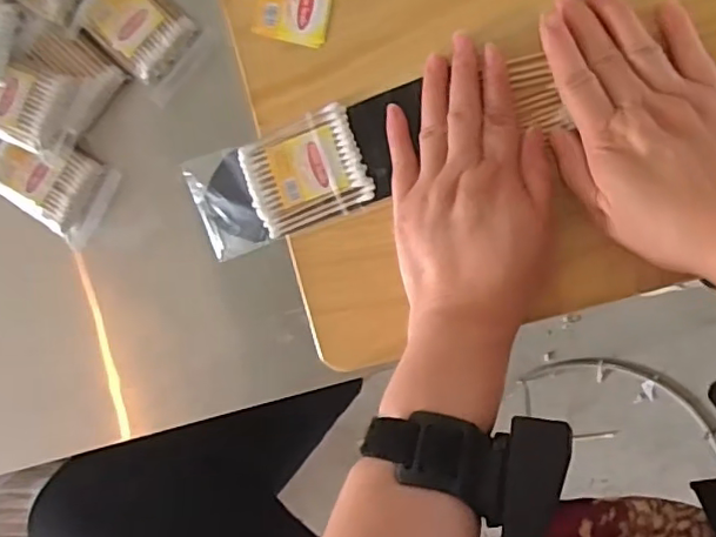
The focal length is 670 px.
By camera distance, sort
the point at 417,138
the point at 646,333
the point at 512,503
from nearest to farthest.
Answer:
the point at 512,503 < the point at 417,138 < the point at 646,333

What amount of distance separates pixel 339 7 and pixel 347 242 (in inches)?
5.71

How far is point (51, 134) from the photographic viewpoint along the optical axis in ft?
1.607

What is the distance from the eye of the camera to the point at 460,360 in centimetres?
33.8

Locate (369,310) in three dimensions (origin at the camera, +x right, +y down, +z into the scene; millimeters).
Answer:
(8, 26, 418)

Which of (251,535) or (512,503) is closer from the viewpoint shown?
(512,503)

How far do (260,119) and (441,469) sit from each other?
241mm

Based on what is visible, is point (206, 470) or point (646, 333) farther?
point (646, 333)

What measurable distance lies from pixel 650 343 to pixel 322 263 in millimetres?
596

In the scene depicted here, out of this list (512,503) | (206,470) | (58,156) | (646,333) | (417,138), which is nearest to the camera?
(512,503)

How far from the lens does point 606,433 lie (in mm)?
851

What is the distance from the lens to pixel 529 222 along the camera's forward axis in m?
0.352

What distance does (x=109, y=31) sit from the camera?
0.486 meters

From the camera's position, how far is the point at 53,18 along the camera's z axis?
49.0 cm

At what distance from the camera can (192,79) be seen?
0.480m

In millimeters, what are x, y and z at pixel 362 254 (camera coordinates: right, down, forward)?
(4, -9, 415)

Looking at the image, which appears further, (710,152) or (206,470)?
(206,470)

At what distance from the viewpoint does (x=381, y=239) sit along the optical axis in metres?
0.416

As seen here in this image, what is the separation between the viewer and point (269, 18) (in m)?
0.415

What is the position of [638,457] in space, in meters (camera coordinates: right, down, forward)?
(0.364, 0.245, 0.844)

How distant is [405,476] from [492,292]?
102 mm

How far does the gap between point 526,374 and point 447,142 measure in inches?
22.32

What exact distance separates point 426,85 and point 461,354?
0.524 ft
